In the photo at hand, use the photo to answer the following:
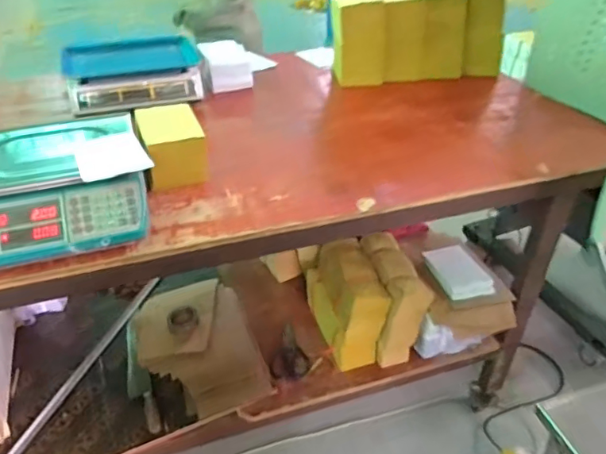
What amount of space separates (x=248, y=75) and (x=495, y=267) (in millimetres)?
1149

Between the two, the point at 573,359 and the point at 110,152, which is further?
the point at 573,359

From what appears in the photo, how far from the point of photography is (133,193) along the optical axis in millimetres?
826

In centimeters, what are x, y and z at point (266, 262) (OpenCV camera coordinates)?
(-10.9, 10.4, 150.4)

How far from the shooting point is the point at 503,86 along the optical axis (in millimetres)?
1393

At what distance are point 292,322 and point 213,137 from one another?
550mm

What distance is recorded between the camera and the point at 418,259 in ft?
4.40

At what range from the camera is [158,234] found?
858 millimetres

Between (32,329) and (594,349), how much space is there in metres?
1.63

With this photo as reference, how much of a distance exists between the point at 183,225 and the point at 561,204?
794mm

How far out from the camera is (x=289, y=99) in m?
1.34

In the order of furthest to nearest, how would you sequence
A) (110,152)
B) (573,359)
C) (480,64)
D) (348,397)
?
(573,359) > (480,64) > (348,397) > (110,152)

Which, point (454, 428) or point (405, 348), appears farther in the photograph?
point (454, 428)

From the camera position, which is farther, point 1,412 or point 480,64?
point 480,64

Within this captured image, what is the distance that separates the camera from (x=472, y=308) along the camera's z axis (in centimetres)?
117.7

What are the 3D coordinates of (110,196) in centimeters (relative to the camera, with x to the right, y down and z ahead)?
(-31.5, -5.0, 81.7)

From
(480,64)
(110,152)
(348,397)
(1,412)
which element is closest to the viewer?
(110,152)

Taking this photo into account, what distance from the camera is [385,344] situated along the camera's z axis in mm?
1259

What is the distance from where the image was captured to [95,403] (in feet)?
3.85

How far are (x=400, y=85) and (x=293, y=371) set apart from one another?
806mm

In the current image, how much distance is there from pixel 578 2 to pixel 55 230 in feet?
4.13

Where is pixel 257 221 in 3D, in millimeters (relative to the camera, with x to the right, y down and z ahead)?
(-81, -9, 900)

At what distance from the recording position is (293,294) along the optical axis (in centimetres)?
146.9
